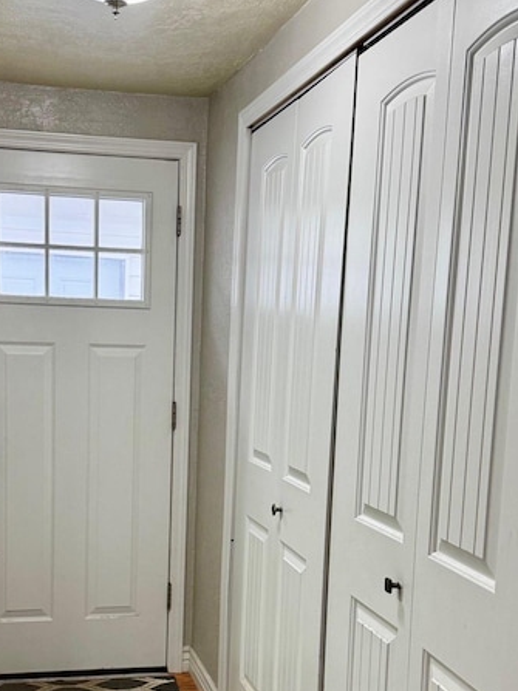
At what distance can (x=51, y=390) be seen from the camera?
3338 mm

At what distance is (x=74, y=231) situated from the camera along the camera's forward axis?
338cm

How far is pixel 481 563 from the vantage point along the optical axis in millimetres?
1476

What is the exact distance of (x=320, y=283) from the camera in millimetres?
2271

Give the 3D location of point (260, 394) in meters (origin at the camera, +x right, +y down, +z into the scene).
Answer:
(0.00, 0.16, 2.73)

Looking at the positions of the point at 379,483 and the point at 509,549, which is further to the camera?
the point at 379,483

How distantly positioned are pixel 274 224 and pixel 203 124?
100 centimetres

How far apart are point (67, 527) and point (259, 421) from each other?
1084mm

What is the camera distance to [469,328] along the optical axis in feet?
5.14

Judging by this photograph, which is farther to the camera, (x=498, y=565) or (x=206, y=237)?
(x=206, y=237)

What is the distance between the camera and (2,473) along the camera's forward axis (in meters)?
3.26

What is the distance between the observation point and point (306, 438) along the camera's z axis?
2.31 metres

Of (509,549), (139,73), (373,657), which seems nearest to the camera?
(509,549)

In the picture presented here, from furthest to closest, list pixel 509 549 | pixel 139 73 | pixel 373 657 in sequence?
pixel 139 73, pixel 373 657, pixel 509 549

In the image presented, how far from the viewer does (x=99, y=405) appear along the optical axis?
339 centimetres

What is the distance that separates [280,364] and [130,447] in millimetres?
1096

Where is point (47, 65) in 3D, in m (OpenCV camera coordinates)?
(-0.73, -0.94, 3.04)

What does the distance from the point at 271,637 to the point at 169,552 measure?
1035 mm

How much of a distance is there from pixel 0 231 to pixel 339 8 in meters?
1.60

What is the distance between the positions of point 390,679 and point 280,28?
1.85 meters

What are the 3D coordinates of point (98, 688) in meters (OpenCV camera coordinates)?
(-0.63, 1.35, 3.25)

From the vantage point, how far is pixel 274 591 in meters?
2.51

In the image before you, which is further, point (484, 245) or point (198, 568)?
point (198, 568)
